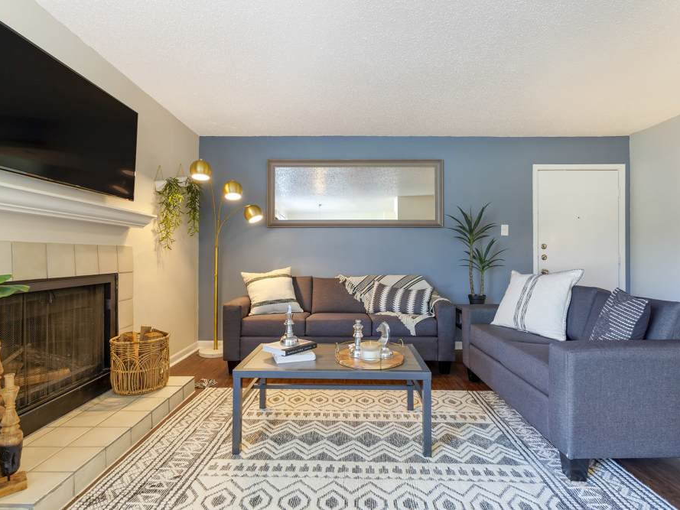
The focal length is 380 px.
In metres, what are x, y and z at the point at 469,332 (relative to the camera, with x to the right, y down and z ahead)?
(1.01, 0.61, 2.93)

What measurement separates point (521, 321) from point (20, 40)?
10.6 feet

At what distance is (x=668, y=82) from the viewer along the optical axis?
2.81 m

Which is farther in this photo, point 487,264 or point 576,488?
point 487,264

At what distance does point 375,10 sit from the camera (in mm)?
2002

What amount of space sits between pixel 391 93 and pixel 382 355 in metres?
2.07

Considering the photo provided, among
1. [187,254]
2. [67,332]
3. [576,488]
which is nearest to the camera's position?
[576,488]

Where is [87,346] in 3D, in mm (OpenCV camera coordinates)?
(-1614, 587, 2416)

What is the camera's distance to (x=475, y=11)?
2.00m

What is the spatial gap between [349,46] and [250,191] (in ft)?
6.91

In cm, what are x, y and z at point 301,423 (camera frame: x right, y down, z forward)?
(-22, 99, 220)

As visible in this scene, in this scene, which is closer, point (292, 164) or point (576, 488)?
point (576, 488)

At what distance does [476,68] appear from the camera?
8.52ft

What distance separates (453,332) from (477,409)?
802mm

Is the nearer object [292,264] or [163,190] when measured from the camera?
[163,190]

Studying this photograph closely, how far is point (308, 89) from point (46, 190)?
1864 millimetres

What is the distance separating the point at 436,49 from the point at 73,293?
2710 mm

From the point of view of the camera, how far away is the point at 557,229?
13.3 feet

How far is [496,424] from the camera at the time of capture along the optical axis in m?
2.20

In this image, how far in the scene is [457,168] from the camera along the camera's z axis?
4.06 meters

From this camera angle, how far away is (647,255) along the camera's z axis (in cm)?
384

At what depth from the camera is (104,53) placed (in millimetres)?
2442

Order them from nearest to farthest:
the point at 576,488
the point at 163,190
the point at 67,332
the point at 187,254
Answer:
the point at 576,488, the point at 67,332, the point at 163,190, the point at 187,254
